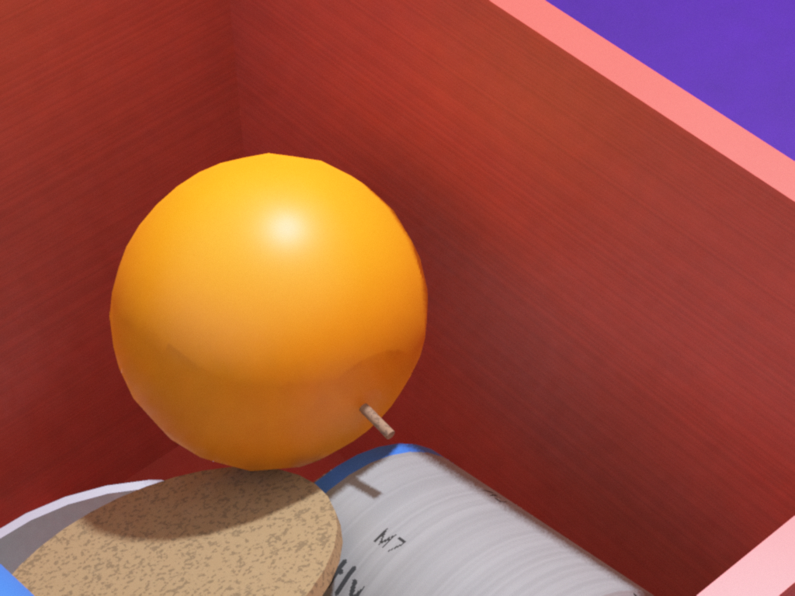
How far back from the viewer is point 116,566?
1.539ft

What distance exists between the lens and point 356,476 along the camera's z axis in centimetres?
47.9

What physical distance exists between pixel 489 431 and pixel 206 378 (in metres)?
0.12

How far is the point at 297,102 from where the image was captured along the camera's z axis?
53.6 centimetres

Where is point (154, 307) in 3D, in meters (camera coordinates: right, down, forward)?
(-0.056, 0.002, 0.455)

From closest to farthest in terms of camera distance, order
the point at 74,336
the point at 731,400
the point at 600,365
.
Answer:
the point at 731,400, the point at 600,365, the point at 74,336

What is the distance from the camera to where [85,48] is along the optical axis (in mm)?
509

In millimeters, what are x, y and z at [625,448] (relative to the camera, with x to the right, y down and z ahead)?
(57, 38, 494)

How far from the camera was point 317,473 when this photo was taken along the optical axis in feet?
2.06

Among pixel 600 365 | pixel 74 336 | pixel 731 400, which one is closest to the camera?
pixel 731 400

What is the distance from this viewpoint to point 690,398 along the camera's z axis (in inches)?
18.11

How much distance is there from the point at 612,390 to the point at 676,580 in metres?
0.06

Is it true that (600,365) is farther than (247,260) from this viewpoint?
Yes

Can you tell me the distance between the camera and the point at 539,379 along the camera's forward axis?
510mm

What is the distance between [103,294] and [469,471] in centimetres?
11.7

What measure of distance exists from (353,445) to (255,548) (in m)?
0.17

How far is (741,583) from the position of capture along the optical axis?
33.1 cm

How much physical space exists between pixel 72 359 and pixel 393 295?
0.484ft

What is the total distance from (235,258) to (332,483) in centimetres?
6.5

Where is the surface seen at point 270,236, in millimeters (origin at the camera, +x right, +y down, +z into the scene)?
(-29, -14, 451)

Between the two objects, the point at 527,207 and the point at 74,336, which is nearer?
the point at 527,207

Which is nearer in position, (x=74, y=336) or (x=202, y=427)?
(x=202, y=427)

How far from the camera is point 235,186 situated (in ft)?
1.51
